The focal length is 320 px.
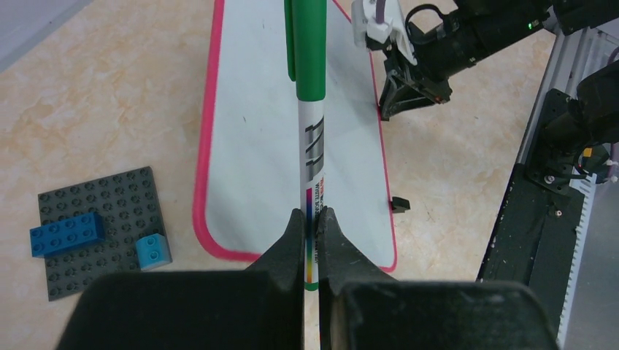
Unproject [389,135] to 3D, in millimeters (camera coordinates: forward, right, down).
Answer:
(484, 115, -60)

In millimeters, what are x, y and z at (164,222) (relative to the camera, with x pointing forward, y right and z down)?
(393, -188, 59)

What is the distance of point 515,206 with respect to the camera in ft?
1.547

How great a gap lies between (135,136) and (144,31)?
18.1 cm

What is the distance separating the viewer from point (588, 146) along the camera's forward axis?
495 mm

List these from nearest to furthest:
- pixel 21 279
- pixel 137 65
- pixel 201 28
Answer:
1. pixel 21 279
2. pixel 137 65
3. pixel 201 28

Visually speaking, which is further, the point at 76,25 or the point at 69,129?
the point at 76,25

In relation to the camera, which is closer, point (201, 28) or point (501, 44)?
point (501, 44)

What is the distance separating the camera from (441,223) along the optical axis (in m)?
0.448

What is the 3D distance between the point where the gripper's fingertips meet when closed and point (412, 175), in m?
0.350

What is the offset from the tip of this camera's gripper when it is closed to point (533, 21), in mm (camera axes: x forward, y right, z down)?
(133, 198, -158)

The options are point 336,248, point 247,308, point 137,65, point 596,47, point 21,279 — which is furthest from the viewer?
point 596,47

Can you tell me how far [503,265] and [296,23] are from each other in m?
0.467

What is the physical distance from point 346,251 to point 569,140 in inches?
21.46

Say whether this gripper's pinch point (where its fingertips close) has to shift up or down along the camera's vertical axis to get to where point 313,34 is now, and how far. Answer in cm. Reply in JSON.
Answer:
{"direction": "up", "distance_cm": 6.4}

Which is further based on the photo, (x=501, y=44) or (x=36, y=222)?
(x=36, y=222)

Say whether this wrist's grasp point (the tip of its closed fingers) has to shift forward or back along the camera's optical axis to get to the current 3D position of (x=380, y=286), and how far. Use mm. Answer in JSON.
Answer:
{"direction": "back", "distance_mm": 115}

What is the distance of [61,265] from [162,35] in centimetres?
35.0

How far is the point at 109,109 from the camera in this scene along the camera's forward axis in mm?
432

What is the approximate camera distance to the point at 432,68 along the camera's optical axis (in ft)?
1.130

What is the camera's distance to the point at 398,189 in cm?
45.5

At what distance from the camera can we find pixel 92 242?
357 millimetres

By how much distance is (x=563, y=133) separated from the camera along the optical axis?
0.479m

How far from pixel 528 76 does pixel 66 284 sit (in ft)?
2.516

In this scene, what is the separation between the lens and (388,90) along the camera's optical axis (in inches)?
16.13

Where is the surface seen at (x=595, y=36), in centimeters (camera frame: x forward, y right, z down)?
(63.1, 56.7, -28.1)

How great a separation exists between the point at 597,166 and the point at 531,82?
179 millimetres
